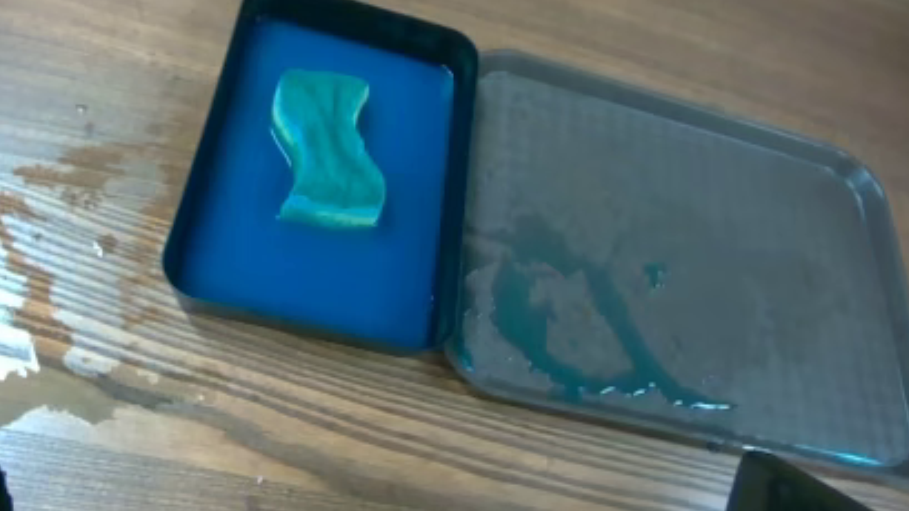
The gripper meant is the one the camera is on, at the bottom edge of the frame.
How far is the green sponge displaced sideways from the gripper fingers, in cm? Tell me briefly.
2.2 cm left, roughly.
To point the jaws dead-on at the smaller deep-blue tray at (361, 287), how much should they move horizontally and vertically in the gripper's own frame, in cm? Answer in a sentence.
It's 0.6 cm left and 17.4 cm down in the gripper's frame.
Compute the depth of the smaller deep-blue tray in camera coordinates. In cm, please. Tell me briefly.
Looks like 49.0 cm.
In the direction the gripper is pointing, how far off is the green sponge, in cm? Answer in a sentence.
It's 37.9 cm.
